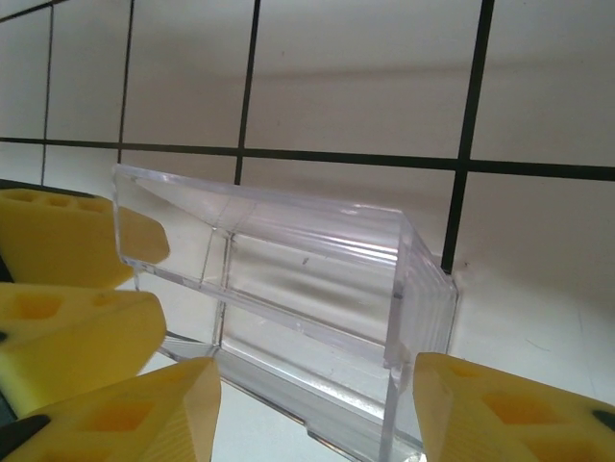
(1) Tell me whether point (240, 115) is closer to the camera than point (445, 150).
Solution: no
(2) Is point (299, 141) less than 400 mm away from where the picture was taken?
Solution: yes
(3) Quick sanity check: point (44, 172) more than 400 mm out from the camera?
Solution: no
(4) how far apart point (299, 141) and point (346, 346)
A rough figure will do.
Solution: ~86 mm
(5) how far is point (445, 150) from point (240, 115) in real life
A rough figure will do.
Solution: ~97 mm
